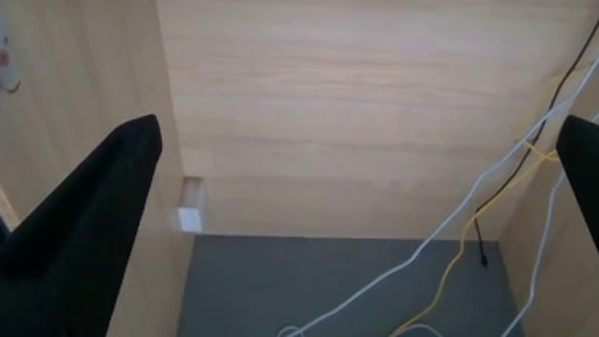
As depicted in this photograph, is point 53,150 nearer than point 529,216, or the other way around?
point 53,150

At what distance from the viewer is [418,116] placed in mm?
920

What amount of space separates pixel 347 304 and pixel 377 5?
1.987ft

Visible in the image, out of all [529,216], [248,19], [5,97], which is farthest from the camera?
[529,216]

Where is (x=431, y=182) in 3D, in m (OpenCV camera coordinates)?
(0.261, 0.029, 1.049)

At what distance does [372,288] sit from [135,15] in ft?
2.353

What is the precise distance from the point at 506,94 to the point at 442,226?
0.363m

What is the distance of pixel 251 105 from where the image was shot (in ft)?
2.925

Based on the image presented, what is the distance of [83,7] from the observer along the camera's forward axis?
49.9 centimetres

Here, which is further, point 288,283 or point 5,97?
point 288,283

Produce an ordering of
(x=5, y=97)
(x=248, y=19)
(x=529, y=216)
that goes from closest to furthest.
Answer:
1. (x=5, y=97)
2. (x=248, y=19)
3. (x=529, y=216)

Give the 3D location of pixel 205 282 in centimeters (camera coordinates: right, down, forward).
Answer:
(-19.0, 23.4, 110.6)

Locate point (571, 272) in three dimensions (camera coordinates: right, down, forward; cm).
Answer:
(47.0, 18.1, 90.6)

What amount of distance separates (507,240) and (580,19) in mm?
524

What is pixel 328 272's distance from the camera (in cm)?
112.8

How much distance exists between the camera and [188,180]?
1022 mm

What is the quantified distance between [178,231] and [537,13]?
71.3 centimetres

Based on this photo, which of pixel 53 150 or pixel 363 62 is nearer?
pixel 53 150

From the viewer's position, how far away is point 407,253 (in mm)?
1155

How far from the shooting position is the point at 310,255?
115.1 cm

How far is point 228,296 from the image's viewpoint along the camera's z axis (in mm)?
1089

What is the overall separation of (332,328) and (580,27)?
695 millimetres

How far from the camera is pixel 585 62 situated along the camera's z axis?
820 mm
